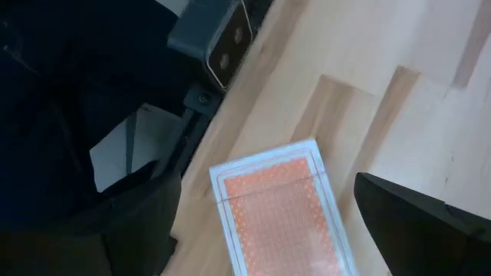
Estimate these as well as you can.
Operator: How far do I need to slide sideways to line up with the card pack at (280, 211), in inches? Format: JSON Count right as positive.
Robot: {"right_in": 0.4}
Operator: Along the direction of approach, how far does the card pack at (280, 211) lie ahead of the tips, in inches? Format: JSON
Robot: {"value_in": 1.0}
